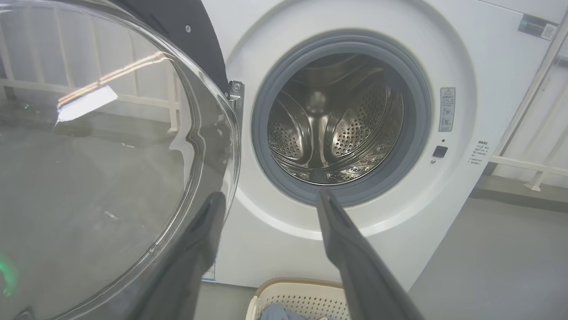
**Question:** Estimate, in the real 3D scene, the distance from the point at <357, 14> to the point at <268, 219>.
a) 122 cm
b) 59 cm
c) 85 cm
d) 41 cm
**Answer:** d)

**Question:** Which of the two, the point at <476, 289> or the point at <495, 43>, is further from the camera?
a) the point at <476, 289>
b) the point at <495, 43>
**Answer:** a)

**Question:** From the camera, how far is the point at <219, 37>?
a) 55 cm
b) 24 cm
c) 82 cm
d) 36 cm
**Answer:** d)

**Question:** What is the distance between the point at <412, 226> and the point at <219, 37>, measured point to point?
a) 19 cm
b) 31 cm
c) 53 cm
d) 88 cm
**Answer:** c)

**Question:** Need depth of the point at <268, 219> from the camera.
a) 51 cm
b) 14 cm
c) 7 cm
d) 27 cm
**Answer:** a)

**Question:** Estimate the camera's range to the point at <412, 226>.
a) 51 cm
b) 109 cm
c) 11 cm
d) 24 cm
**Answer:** a)

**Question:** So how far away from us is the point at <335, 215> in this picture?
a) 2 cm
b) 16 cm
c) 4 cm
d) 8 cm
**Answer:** d)

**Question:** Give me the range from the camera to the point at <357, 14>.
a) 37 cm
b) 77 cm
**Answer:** a)

